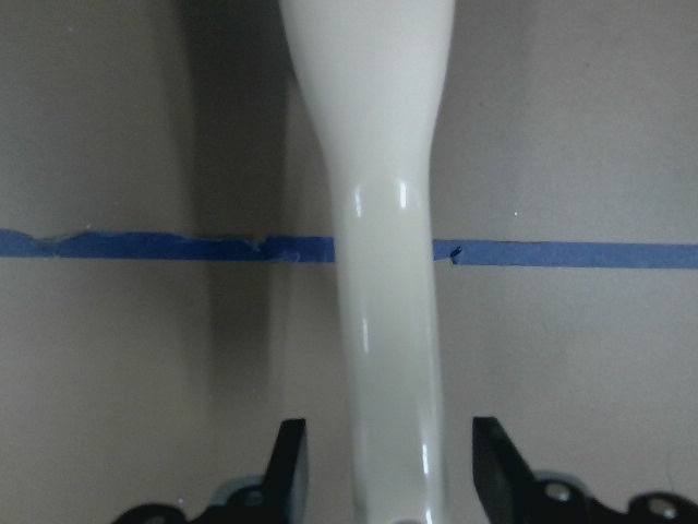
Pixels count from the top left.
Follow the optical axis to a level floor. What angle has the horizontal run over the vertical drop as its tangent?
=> around 22 degrees
